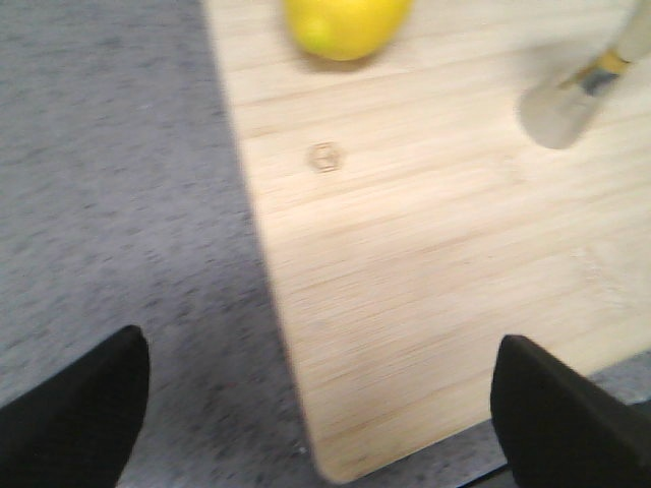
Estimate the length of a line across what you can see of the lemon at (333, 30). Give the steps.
Physical span: about 5.1 cm
Opposite edges: (291, 30), (395, 30)
Span in pixels = 395 - 291 = 104 px
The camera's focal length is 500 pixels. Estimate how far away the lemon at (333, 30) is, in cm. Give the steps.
Depth = focal length * physical span / span in pixels = 500 * 5.1 / 104 = 24.5 cm
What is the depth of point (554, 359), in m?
0.10
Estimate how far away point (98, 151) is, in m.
0.25
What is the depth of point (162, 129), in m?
0.26
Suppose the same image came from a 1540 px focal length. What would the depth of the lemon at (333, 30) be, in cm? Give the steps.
Depth = focal length * physical span / span in pixels = 1540 * 5.1 / 104 = 75.5 cm
